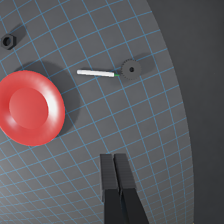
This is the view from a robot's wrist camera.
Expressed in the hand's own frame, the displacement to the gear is 7.1 cm right, 5.1 cm up and 22.7 cm forward.
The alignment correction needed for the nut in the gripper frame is 20.7 cm left and 12.6 cm up.
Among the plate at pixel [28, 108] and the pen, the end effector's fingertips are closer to the pen.
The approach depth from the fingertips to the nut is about 23.2 cm.
